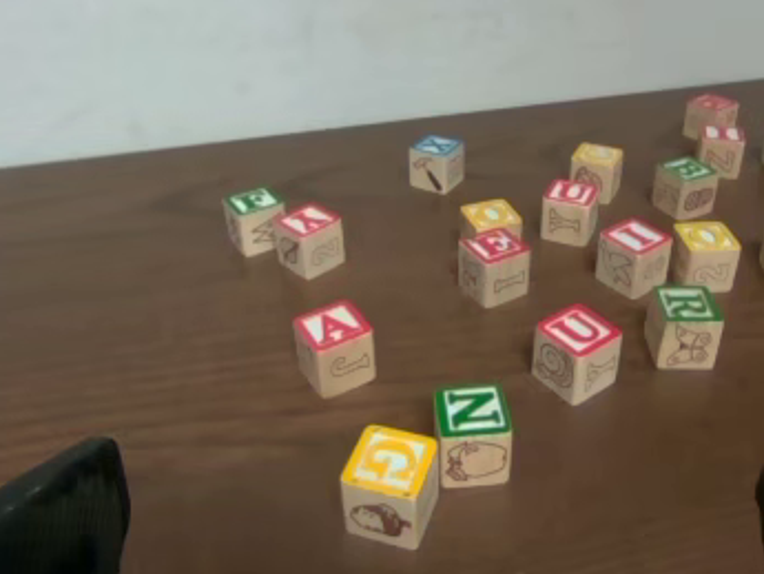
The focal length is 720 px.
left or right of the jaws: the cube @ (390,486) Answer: left
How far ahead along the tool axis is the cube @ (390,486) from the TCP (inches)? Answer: 4.8 inches
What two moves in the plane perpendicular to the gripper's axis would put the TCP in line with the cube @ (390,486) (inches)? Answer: left 0.7 inches and down 5.1 inches
